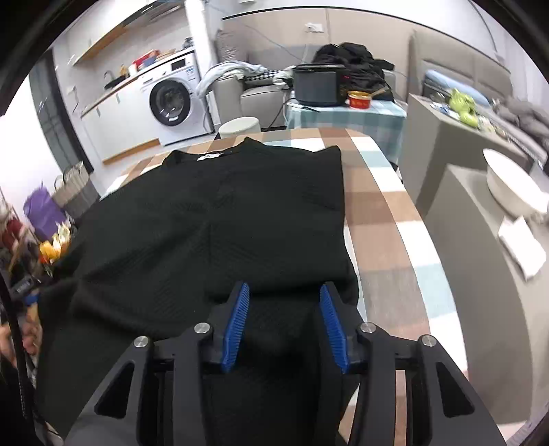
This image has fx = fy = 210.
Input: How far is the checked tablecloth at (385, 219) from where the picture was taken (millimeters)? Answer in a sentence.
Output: The checked tablecloth at (385, 219) is at a depth of 274 millimeters.
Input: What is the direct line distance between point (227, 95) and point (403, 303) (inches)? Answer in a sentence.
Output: The estimated distance from point (403, 303) to point (227, 95) is 71.9 inches.
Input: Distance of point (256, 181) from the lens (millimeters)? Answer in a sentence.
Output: Along the camera's viewing axis, point (256, 181) is 328 millimeters out.
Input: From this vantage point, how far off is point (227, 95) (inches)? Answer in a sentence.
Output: The range from the camera to point (227, 95) is 55.4 inches.
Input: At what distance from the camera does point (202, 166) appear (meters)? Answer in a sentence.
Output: Seen from the camera, point (202, 166) lies at a depth of 0.393 meters.
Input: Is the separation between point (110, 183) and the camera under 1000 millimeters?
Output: no
